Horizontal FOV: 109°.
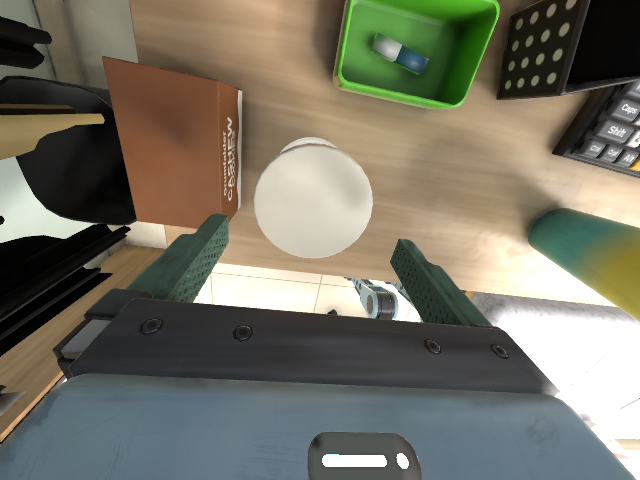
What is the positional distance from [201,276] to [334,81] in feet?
0.723

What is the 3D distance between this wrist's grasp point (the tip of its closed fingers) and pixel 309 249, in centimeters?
5.8

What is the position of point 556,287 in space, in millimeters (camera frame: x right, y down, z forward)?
(411, 83, 398)

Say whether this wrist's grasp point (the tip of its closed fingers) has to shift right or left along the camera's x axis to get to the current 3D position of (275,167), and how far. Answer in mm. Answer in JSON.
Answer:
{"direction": "left", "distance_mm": 31}

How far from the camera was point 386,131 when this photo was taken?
26.4 centimetres

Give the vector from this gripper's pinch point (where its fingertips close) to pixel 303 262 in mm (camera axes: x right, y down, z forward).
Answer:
(-22, 34, 192)

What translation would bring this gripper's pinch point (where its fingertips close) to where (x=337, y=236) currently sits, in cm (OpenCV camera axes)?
(1.9, -0.3, 5.2)

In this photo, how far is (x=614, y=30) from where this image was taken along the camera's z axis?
0.201 m

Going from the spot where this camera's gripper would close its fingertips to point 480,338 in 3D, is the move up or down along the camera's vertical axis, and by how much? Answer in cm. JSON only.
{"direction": "down", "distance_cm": 2.9}

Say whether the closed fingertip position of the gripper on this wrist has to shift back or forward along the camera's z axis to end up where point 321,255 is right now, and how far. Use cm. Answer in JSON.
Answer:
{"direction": "forward", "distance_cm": 6.1}

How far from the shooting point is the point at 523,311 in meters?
1.007

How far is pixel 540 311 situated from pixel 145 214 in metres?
1.444

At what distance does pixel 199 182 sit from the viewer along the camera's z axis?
0.207 m

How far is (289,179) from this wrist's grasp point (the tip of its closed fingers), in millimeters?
58

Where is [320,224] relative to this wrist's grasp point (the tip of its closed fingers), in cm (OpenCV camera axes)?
(0.4, -1.4, 4.5)

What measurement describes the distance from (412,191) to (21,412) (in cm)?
95.1

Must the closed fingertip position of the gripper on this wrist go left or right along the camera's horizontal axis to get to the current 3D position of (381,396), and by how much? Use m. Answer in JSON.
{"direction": "right", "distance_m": 0.016}

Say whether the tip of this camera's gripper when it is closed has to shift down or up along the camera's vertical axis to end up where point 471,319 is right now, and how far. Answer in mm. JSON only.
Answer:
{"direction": "down", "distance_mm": 32}

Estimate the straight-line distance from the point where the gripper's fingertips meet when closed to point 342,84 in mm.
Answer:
151

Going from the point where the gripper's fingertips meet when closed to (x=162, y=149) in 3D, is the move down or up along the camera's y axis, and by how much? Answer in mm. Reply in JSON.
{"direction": "up", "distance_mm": 76}
